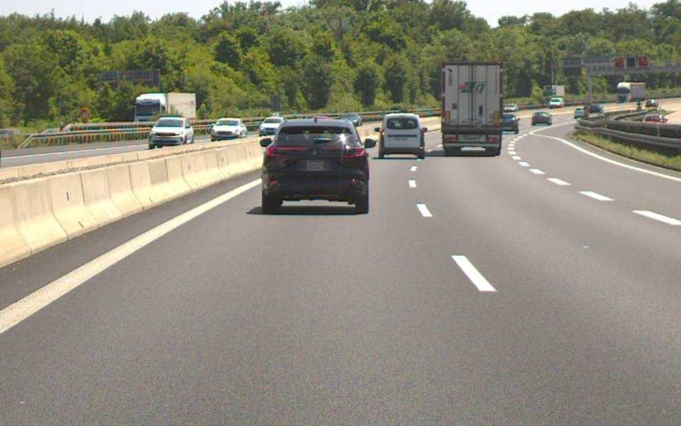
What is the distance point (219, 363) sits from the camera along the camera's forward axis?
49.6ft

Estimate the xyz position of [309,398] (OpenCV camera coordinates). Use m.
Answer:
(-0.17, 1.01, 13.30)

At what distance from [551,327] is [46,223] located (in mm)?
11084

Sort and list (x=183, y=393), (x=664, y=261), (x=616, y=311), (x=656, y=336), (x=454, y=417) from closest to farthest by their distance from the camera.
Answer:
(x=454, y=417) < (x=183, y=393) < (x=656, y=336) < (x=616, y=311) < (x=664, y=261)

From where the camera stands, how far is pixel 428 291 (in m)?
21.3

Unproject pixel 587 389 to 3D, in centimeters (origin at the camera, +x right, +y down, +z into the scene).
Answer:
(142, 100, 1389)

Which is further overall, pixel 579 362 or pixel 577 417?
pixel 579 362

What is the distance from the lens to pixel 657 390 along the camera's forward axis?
13.9 m

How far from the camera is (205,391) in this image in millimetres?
13623

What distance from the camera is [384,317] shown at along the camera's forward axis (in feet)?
61.2

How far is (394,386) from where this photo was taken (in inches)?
542

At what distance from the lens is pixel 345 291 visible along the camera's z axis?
2140 cm

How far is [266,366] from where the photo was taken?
15000mm

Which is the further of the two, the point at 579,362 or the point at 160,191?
the point at 160,191

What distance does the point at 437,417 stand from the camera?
12450mm

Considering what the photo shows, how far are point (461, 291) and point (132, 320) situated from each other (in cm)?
406

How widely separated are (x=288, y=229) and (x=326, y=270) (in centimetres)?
855

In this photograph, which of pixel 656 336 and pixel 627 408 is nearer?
pixel 627 408

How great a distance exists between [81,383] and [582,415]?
307 cm

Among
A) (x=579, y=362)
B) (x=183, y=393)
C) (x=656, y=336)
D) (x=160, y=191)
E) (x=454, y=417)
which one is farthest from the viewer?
(x=160, y=191)

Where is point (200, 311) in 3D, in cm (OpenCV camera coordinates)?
(-111, 77, 1908)

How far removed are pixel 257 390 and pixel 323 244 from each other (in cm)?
1555

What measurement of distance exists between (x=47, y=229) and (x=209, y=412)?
15.3 metres
